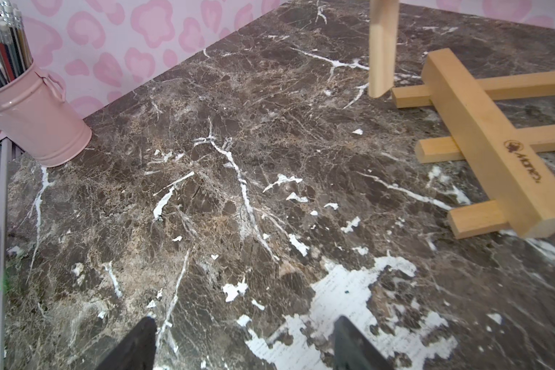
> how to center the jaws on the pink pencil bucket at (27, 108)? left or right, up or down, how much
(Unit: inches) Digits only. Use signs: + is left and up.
11.0, 1.4
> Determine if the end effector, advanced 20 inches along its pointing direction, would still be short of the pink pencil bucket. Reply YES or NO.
NO
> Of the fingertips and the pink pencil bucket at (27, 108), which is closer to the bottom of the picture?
the fingertips
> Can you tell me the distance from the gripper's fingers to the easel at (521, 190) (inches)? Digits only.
8.1
